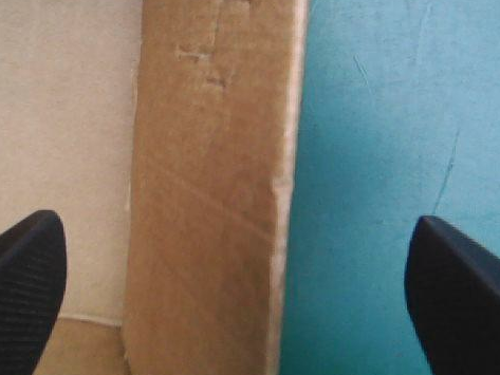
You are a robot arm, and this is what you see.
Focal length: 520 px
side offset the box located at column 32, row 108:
0.090m left
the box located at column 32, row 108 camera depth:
0.232m
